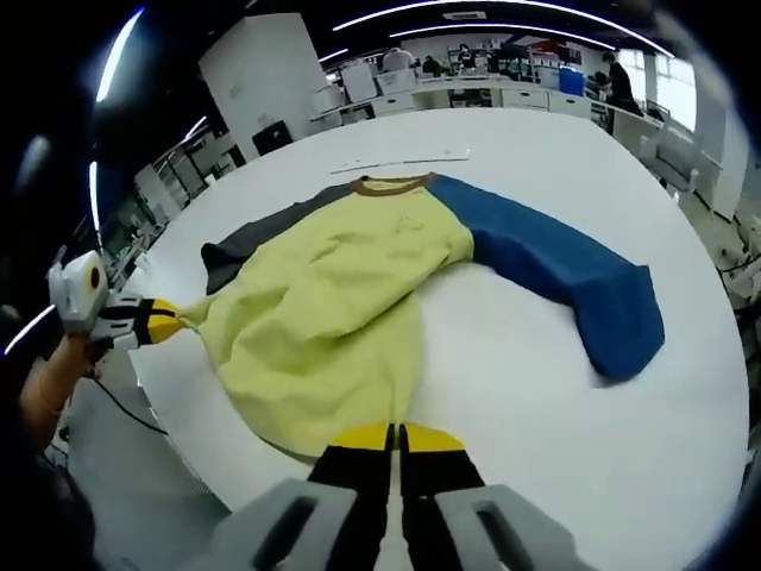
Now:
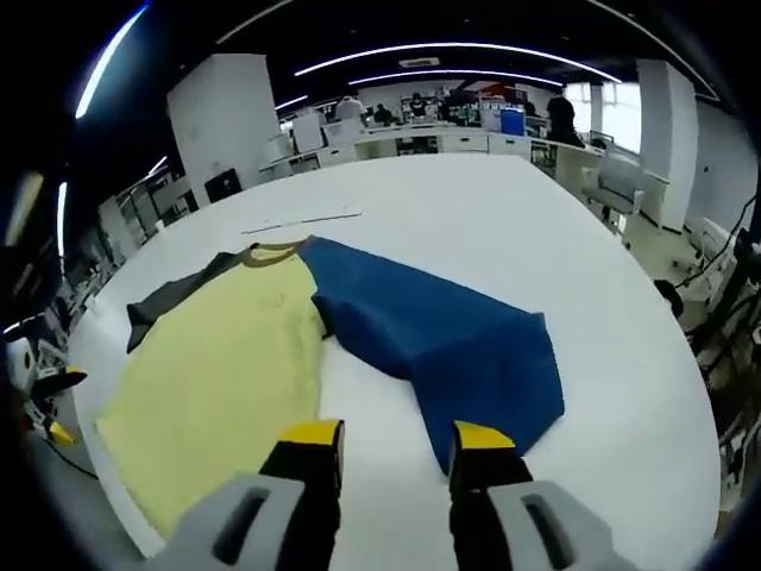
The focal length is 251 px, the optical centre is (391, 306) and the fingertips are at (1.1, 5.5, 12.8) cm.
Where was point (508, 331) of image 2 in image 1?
[629, 275]
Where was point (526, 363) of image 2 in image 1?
[639, 302]
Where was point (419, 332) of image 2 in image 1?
[569, 266]
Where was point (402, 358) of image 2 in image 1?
[561, 285]
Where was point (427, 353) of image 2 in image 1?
[581, 283]
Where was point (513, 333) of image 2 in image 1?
[631, 278]
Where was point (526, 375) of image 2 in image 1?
[641, 310]
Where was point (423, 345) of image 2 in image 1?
[576, 277]
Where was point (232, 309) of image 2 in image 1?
[360, 235]
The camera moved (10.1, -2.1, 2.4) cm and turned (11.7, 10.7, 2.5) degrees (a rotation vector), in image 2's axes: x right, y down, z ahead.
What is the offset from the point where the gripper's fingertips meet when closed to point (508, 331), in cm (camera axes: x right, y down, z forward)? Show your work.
Same point in image 1: (629, 275)
Lens distortion: too large to triangulate
Depth by eye ≈ 16.5 cm
Right of the camera ≈ 8.3 cm
Down from the camera ≈ 1.7 cm
From the fingertips = (right, down, depth) − fingertips = (8.3, 1.7, 16.5) − (1.1, 5.5, 12.8) = (7.2, -3.8, 3.7) cm
Between the fingers? no
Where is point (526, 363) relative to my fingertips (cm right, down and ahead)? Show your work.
Same point in image 1: (639, 302)
Lens distortion: too large to triangulate
Depth by eye ≈ 15.1 cm
Right of the camera ≈ 9.2 cm
Down from the camera ≈ 3.9 cm
From the fingertips = (right, down, depth) − fingertips = (9.2, 3.9, 15.1) − (1.1, 5.5, 12.8) = (8.1, -1.6, 2.3) cm
Between the fingers? no
